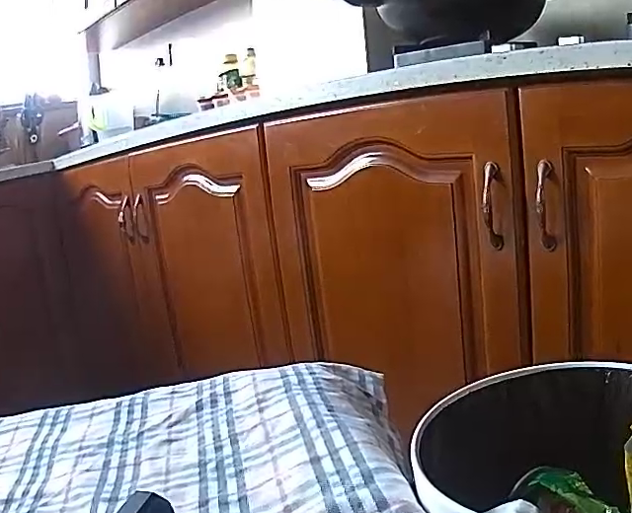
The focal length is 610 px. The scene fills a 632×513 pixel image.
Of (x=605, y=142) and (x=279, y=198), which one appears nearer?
(x=605, y=142)

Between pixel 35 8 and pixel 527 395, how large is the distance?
7.993 feet

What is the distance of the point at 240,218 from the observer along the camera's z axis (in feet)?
3.63

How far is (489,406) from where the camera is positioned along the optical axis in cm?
41.2

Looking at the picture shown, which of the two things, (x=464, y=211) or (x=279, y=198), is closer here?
(x=464, y=211)

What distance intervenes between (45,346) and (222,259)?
77.6 centimetres

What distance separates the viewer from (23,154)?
1.88 metres

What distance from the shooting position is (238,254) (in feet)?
3.70

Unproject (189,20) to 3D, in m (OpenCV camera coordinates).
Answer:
(-0.460, -0.816, 1.977)

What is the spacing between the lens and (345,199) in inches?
36.54

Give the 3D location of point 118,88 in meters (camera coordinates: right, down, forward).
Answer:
(-0.810, -0.679, 2.307)

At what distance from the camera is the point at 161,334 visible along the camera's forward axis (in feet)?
4.57

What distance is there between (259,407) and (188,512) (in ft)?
0.45

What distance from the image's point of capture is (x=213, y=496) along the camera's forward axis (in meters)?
0.37

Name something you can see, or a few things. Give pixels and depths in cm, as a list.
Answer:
- kitchen cabinets (414, 256): 86.5 cm

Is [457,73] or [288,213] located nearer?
[457,73]

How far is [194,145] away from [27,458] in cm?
80.0

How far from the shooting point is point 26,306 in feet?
5.14
